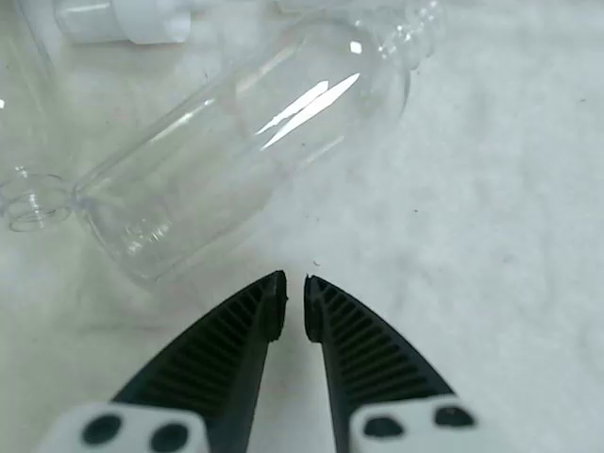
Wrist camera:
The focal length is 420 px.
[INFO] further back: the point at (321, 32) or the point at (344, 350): the point at (321, 32)
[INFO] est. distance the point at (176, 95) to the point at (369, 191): 9.7cm
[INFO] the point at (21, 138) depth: 18.9cm
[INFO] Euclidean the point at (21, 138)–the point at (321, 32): 14.2cm
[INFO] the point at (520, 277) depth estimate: 18.3cm
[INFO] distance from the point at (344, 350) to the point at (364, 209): 9.8cm
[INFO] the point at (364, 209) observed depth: 19.0cm
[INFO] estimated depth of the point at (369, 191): 19.1cm
